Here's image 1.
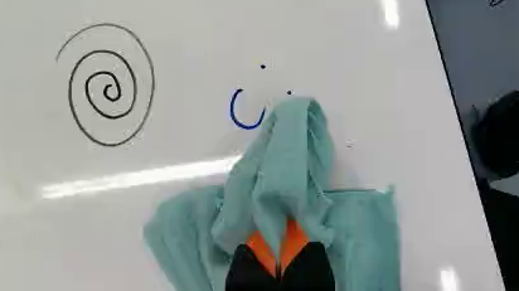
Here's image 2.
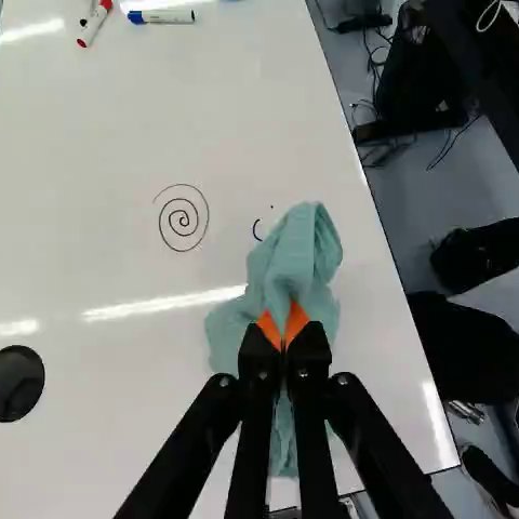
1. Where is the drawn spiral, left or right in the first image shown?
left
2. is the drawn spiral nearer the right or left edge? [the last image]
left
